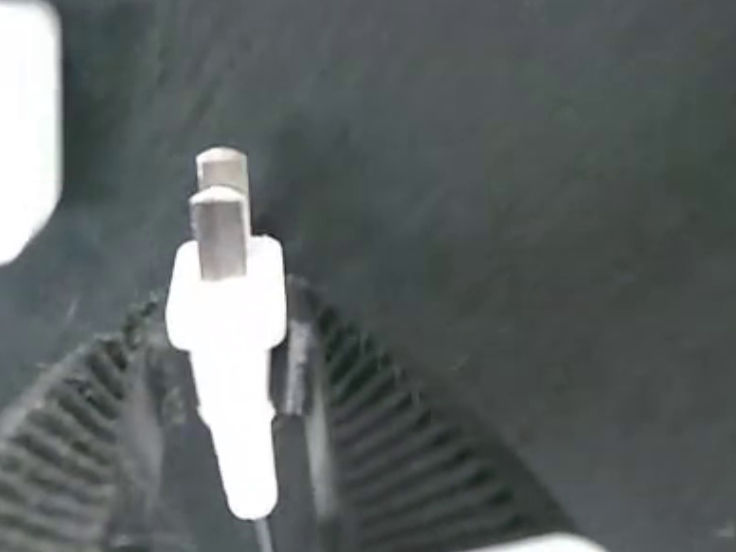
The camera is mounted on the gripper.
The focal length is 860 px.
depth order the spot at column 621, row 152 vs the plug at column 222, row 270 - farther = spot at column 621, row 152
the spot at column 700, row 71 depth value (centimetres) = 13.3
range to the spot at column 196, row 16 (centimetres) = 11.9
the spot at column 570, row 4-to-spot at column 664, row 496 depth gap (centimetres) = 3.2
